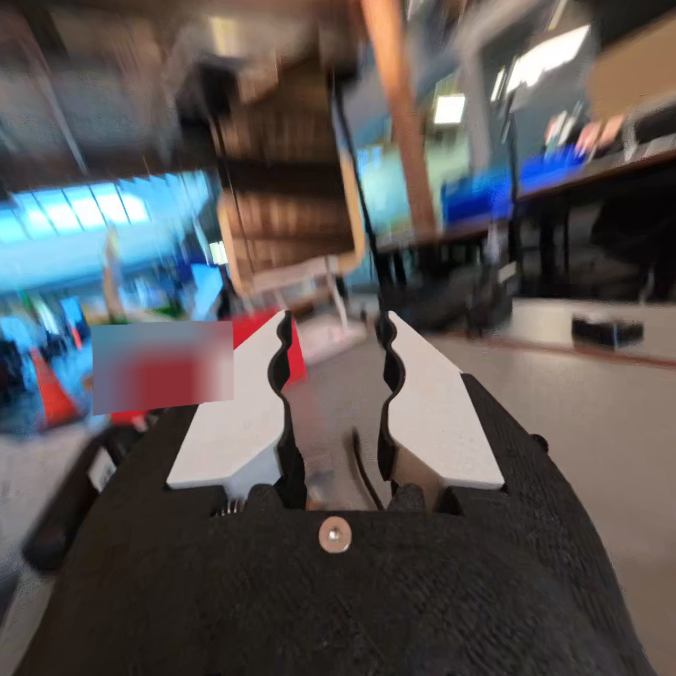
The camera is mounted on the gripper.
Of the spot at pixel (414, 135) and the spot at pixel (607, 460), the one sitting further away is the spot at pixel (414, 135).
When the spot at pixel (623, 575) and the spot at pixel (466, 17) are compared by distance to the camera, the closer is the spot at pixel (623, 575).
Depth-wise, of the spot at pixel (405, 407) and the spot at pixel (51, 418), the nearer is the spot at pixel (405, 407).
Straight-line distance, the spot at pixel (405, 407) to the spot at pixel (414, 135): 3.26 meters.
